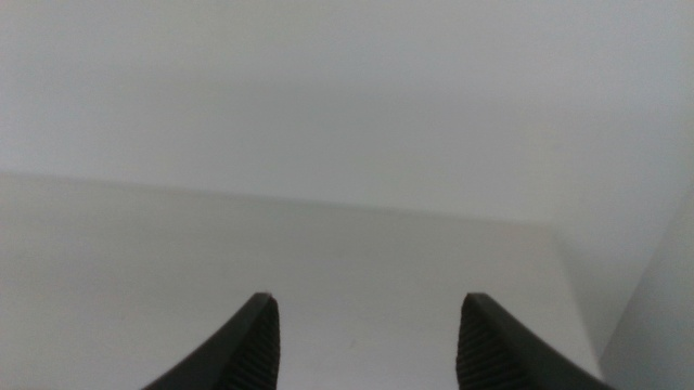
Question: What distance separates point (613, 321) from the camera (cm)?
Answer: 71.2

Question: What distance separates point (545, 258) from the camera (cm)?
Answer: 58.9

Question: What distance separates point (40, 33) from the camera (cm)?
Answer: 57.8

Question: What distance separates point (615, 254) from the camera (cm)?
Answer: 65.1

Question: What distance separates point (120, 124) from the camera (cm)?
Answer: 62.9

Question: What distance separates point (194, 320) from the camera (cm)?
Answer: 49.4

